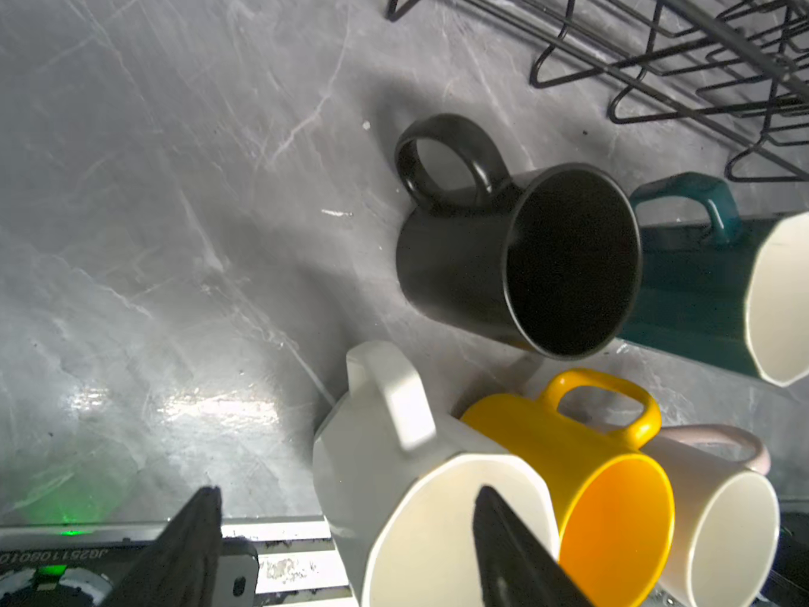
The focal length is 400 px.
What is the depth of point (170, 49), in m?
0.198
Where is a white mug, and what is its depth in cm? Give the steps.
Position in the image: (401, 465)
Edge pixels: (347, 572), (474, 431)
Size in pixels = √((474 - 347)² + (572 - 431)²) = 190 px
True size ≈ 6.9 cm
Depth = focal length × true size / size in pixels = 400 × 6.9 / 190 = 14.5 cm
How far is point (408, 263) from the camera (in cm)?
23.5
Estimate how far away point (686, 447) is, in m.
0.244
